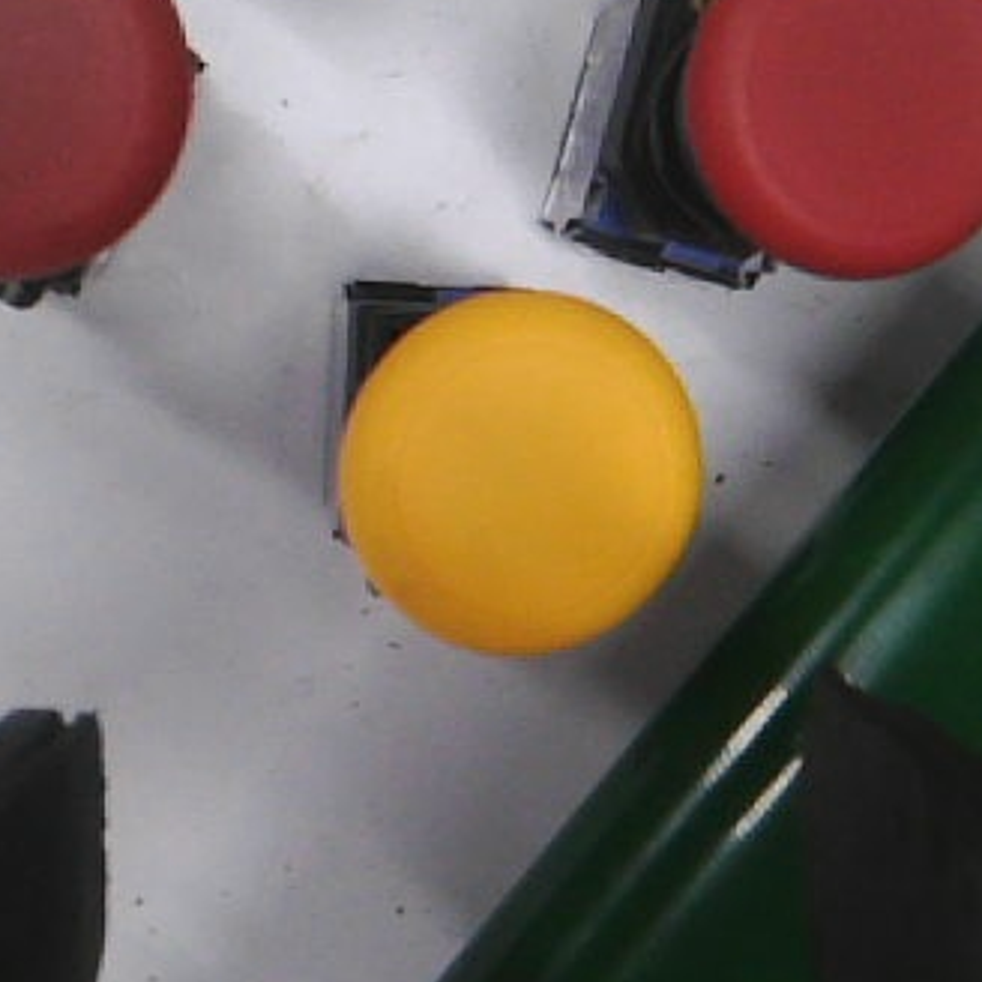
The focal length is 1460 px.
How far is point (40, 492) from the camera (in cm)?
21.7
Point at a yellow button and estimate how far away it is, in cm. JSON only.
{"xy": [525, 438], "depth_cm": 15.1}
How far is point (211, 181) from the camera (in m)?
0.216
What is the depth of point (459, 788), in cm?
23.4
